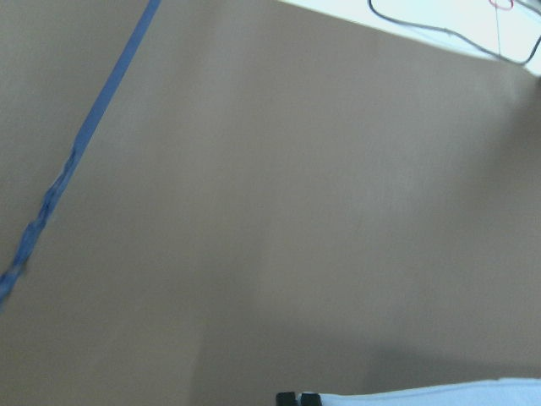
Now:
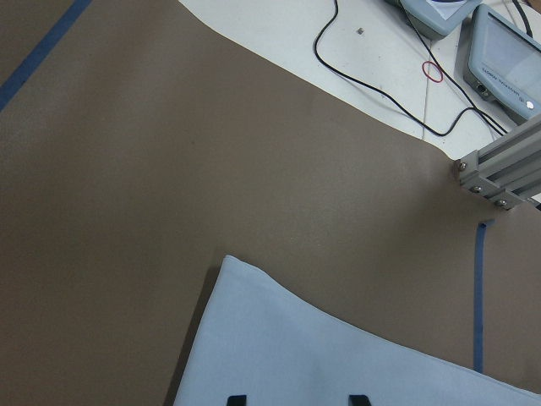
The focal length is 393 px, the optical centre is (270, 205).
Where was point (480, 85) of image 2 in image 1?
out of view
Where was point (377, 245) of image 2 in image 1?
[469, 169]
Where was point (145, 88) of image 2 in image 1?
[222, 60]
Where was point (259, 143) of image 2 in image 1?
[333, 91]
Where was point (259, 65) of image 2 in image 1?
[320, 21]
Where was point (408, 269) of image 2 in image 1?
[507, 188]
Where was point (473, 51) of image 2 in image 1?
out of view
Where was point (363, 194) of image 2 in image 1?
[446, 122]
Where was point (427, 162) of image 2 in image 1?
[510, 82]
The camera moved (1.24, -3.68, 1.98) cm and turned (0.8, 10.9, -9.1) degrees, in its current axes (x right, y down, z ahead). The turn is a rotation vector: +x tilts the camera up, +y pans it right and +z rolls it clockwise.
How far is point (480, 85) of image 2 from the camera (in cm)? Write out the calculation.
Same point in image 1: out of view, so can't triangulate
Depth by eye ≈ 66.0 cm
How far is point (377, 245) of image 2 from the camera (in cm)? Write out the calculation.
Same point in image 1: (469, 169)
Lens distortion: small
Without the rotation = (469, 169) rotated by (-0.8, -10.9, 9.1) degrees = (385, 201)
Disparity in y = 201 - 245 = -44 px
Pixels from centre = 201 - 205 = -4 px
Depth = (focal length × move down - pixels from centre × move ahead) / disparity = (393 × (-3.68) - (-4) × 1.98) / (-44) = (-1446.24 - (-7.92)) / (-44) = -1438.32 / (-44) = 32.7 cm
